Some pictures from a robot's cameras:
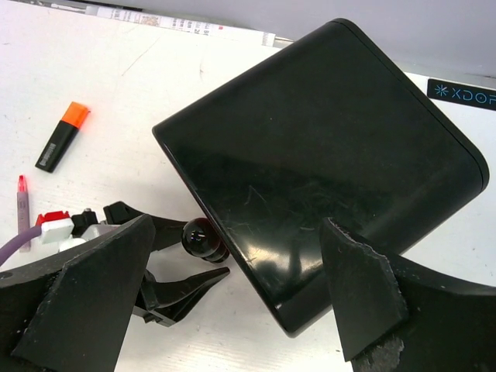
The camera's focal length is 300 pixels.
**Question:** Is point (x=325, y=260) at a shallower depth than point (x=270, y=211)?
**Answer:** yes

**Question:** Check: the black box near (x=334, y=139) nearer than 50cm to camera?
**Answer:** yes

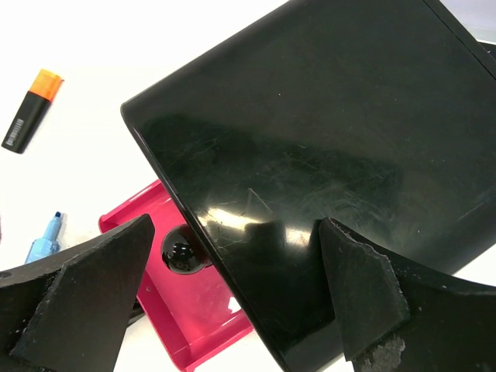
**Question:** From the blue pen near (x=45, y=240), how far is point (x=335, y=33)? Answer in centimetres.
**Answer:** ~34.6cm

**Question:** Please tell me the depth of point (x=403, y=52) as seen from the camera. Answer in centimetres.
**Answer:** ~16.7cm

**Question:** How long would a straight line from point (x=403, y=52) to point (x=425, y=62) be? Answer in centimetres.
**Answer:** ~1.3cm

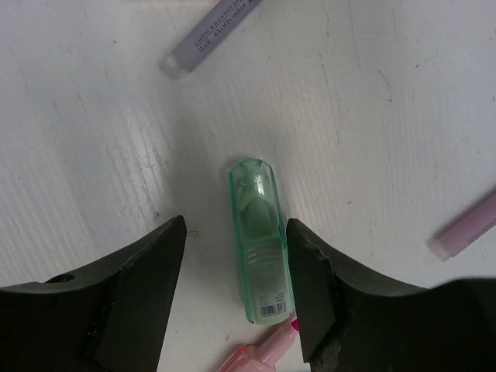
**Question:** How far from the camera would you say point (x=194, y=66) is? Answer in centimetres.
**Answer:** ~12.7cm

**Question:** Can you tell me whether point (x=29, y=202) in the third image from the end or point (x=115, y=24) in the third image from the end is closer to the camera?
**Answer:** point (x=29, y=202) in the third image from the end

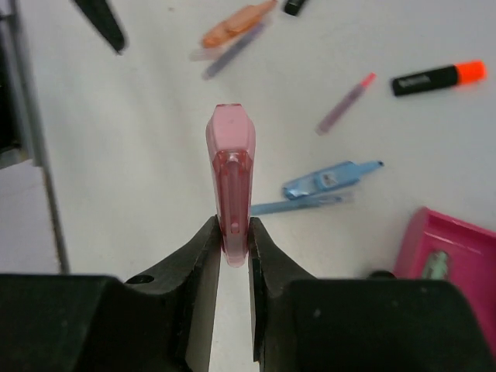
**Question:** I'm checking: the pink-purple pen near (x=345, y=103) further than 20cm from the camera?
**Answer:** yes

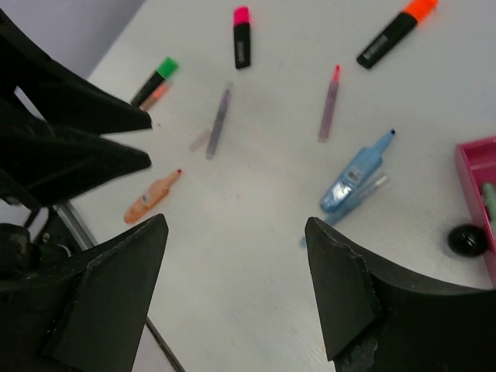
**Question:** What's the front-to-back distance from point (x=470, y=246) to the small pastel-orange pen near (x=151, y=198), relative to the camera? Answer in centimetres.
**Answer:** ~19.8cm

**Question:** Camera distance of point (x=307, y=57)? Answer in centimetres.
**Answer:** ~41.6cm

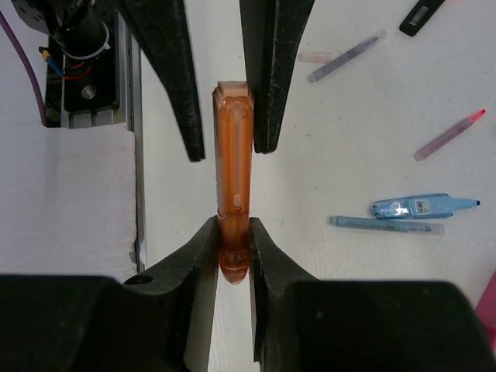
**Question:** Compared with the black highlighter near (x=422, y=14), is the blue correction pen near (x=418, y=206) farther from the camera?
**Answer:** no

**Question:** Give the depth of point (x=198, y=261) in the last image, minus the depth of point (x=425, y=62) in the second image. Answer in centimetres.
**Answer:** -7.6cm

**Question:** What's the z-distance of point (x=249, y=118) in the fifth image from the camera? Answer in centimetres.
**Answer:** ~42.8cm

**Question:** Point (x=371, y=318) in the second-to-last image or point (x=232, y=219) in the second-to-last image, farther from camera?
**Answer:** point (x=232, y=219) in the second-to-last image

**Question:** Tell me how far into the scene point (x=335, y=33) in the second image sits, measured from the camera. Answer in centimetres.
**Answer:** ~17.1cm

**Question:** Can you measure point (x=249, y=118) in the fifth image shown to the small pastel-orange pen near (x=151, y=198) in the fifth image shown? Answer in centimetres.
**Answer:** ~18.7cm

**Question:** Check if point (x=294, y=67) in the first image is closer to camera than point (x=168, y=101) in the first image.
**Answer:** yes

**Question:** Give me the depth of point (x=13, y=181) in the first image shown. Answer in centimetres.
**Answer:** ~41.4cm

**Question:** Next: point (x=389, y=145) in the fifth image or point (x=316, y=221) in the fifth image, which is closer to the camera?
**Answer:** point (x=316, y=221) in the fifth image

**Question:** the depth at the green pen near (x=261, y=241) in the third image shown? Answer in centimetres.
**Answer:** ~14.0cm

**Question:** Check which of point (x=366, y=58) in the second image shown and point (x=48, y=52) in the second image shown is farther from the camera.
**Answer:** point (x=48, y=52) in the second image shown

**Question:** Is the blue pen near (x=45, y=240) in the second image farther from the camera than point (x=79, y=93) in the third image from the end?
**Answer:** no

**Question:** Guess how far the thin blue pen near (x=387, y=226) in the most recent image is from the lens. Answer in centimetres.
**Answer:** ~32.6cm

